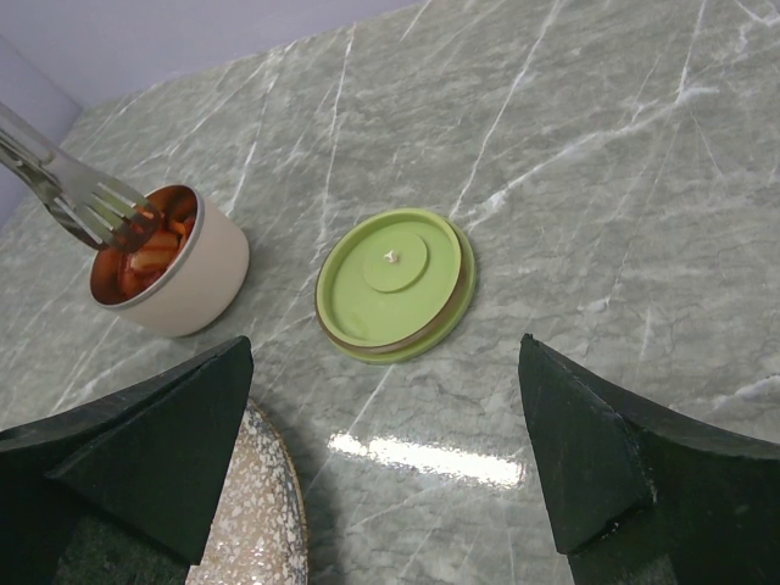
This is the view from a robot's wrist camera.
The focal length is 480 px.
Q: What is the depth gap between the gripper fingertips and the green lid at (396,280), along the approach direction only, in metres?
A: 0.124
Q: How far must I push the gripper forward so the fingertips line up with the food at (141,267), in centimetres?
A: 18.5
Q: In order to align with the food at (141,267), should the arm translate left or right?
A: left
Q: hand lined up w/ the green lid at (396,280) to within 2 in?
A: No.
